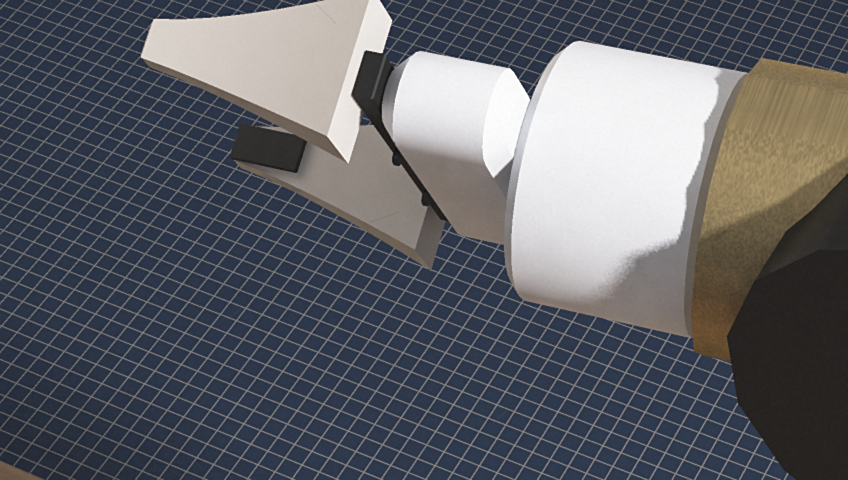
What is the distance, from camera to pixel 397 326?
1.951 m

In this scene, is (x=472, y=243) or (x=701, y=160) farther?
(x=472, y=243)

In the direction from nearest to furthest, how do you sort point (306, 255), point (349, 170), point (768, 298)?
point (768, 298)
point (349, 170)
point (306, 255)

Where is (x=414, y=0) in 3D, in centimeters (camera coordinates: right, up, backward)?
(-0.9, 22.1, -223.4)

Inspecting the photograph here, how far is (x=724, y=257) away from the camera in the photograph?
586 millimetres

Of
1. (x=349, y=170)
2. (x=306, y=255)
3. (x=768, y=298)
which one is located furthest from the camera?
(x=306, y=255)

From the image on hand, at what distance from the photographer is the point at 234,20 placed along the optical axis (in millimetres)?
619

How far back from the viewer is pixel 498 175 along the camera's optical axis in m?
0.612

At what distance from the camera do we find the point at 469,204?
0.644 meters

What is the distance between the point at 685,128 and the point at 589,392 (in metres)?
1.312

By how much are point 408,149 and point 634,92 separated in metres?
0.058

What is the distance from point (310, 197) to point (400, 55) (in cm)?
149.2

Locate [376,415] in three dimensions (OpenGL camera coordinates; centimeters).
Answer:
(-3.7, -13.7, -188.6)

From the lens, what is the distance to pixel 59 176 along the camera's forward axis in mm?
2078

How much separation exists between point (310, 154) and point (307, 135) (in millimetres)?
89

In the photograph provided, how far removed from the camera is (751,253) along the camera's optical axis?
58.4 centimetres

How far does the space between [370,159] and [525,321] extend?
4.162 ft

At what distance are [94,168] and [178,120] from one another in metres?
0.091

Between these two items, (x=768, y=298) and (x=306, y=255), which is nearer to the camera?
(x=768, y=298)

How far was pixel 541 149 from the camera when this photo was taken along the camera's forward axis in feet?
1.979

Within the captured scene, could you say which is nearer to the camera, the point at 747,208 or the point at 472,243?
the point at 747,208

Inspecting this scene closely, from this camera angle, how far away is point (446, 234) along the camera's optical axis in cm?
202.3

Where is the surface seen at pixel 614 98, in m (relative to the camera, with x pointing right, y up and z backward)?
(0.048, 0.035, -0.605)
